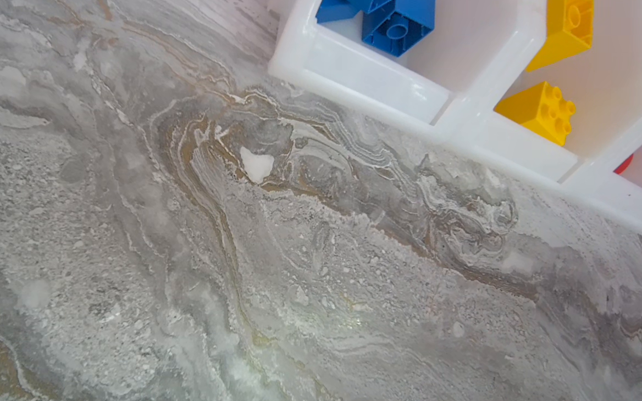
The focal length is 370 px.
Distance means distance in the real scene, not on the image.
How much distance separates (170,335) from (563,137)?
0.957ft

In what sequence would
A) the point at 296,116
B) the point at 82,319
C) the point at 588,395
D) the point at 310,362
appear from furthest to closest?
1. the point at 588,395
2. the point at 296,116
3. the point at 310,362
4. the point at 82,319

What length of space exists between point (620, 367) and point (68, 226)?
44.9 cm

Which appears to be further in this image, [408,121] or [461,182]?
[461,182]

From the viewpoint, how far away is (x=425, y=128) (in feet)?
0.79

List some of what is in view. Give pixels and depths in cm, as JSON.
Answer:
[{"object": "containers", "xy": [360, 77], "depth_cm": 21.1}]

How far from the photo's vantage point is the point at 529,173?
285 mm

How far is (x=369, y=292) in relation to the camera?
0.24 m

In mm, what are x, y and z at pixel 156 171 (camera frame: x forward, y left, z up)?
(181, 85, 14)

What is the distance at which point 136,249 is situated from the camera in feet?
0.55

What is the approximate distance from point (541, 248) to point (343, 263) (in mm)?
194

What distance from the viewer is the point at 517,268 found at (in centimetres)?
31.7

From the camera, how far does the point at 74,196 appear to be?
0.520ft

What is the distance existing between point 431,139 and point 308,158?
77 millimetres

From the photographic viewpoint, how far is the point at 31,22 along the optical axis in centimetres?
16.3

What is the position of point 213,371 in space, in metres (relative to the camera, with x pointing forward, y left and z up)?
(0.178, 0.055, -0.082)

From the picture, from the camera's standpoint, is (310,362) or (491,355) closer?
(310,362)

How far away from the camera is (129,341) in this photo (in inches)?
6.28
